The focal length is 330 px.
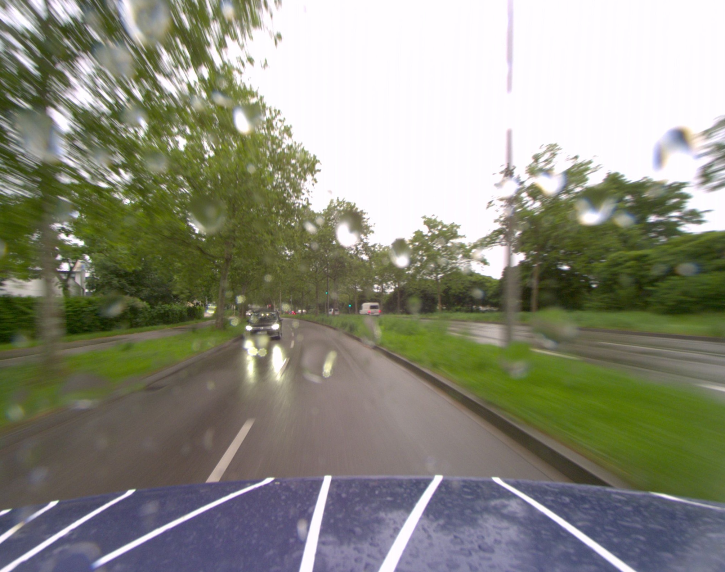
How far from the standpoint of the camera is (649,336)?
46.7 feet

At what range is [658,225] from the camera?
33104mm

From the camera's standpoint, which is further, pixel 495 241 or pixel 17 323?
pixel 495 241

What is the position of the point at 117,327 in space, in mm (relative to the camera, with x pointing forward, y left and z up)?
(23420, 19153, -3183)

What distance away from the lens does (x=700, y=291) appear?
2137 cm

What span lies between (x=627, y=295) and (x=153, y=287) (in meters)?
42.2

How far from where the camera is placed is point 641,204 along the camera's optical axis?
31937 millimetres

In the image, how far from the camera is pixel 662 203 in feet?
103

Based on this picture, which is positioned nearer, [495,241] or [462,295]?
[495,241]

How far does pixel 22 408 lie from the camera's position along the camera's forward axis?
15.5 feet

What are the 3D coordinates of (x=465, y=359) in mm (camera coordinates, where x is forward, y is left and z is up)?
(7917, -2372, -1757)

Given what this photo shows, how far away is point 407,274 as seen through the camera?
4998 cm

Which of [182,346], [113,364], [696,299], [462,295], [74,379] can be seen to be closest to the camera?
[74,379]

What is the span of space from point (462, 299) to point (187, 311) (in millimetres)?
40785

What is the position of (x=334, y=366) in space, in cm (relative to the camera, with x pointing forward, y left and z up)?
(902, 85, -227)

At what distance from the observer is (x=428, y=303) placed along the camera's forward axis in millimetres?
59036

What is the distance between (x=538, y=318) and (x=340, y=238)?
1985 cm

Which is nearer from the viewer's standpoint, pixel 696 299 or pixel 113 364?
pixel 113 364

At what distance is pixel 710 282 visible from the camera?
20807mm

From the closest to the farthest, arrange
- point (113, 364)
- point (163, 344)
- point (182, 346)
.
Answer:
point (113, 364)
point (182, 346)
point (163, 344)

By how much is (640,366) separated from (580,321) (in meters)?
11.6

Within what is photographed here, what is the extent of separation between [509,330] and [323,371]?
443 cm

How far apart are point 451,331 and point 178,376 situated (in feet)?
28.9
